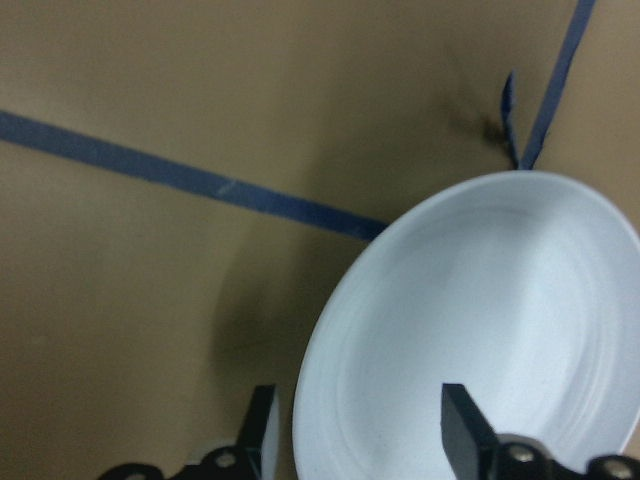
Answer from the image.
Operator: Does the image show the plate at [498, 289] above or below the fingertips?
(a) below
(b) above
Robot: (b)
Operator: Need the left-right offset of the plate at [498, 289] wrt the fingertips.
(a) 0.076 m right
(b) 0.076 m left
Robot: (a)
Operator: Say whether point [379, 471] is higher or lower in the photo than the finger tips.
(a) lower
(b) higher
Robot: (a)
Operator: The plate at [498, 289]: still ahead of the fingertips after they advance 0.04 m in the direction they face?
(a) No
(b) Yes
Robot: (b)
